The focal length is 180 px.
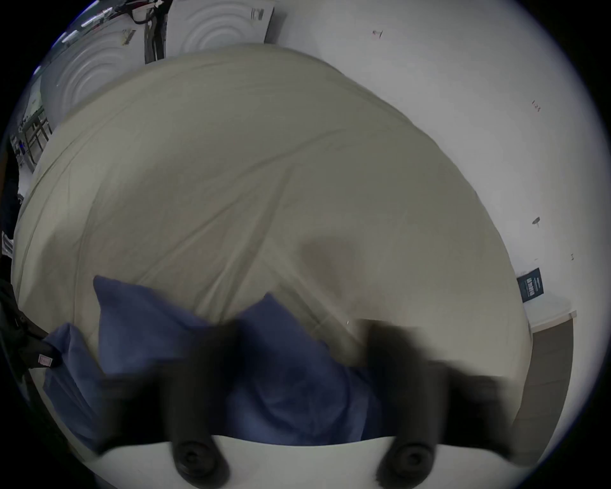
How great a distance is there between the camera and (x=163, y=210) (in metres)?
0.096

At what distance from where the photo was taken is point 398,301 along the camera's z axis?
126 millimetres

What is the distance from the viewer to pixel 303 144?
159mm

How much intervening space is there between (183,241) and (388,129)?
0.346 meters

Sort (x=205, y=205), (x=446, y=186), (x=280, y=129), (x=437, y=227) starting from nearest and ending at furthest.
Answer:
(x=205, y=205)
(x=280, y=129)
(x=437, y=227)
(x=446, y=186)

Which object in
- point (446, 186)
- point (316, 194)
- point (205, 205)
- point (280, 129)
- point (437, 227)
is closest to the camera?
point (205, 205)

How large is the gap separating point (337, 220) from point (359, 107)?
27.9cm

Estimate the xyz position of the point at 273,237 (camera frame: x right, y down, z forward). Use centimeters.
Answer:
(-2.0, -0.5, 11.4)

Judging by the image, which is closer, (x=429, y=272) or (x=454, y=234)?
(x=429, y=272)

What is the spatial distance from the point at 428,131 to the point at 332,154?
0.673 metres

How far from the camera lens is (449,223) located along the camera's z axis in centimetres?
20.6

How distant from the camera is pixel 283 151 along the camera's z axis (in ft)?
0.481

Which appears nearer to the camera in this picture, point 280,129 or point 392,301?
point 392,301

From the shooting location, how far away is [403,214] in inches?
6.60

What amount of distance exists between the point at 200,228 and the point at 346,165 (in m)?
0.142

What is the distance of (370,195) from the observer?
16.0cm

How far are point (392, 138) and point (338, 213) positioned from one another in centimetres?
22.1

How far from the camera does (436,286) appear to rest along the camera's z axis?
5.82 inches

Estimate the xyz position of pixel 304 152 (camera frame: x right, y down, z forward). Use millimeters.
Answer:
(-1, -86, 154)

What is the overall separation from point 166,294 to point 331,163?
0.557ft

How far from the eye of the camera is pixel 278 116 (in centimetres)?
16.9

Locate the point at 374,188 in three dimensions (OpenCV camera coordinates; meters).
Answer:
(0.069, -0.056, 0.167)

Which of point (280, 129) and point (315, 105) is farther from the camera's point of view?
point (315, 105)
